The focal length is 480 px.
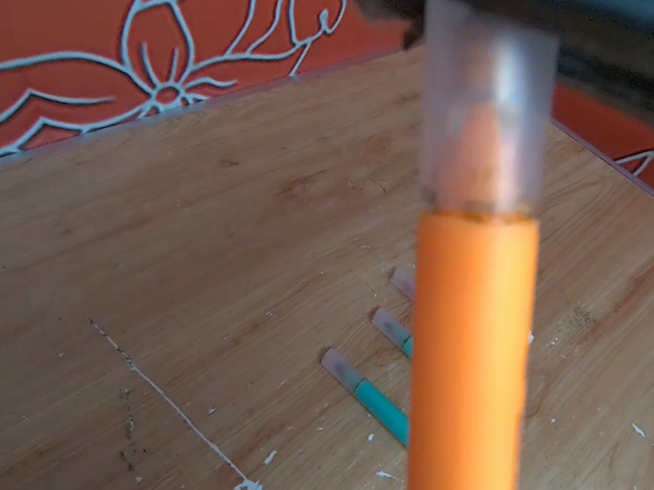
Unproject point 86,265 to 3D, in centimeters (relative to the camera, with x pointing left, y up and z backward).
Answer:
(18.3, -1.7, -44.0)

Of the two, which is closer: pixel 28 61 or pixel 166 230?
pixel 166 230

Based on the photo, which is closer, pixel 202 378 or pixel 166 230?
pixel 202 378

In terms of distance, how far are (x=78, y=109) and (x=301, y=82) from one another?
0.24 meters

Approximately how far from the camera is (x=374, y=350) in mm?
393

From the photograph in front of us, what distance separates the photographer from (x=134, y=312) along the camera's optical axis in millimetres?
411

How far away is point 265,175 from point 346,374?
0.23m

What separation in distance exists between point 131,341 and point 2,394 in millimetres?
76

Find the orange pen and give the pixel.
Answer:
[467, 417]

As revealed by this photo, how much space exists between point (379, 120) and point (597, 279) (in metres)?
0.31

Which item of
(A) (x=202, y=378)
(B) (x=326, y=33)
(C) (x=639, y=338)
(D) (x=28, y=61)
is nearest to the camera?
(A) (x=202, y=378)

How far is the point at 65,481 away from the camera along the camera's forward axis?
1.090ft

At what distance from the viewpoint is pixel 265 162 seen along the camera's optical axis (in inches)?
21.03

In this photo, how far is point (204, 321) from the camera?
0.41 m

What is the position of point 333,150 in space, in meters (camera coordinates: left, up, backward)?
(-0.013, 0.098, -0.556)

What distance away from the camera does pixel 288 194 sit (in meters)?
0.51

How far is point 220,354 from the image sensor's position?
1.279ft

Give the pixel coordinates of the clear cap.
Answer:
[485, 111]

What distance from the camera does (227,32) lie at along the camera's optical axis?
59.4 cm
